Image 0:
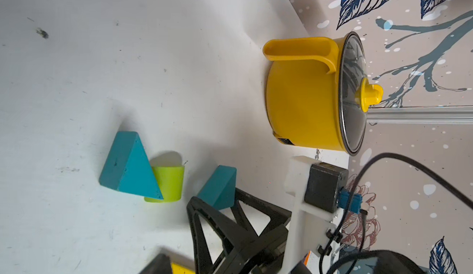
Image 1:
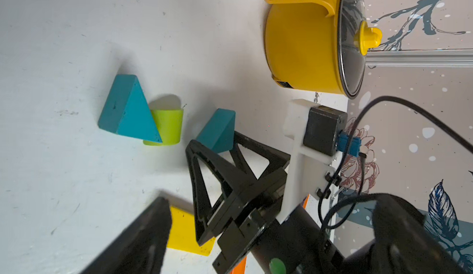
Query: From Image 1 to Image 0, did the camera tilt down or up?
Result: Up
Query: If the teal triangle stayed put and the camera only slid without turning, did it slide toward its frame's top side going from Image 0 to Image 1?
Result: No
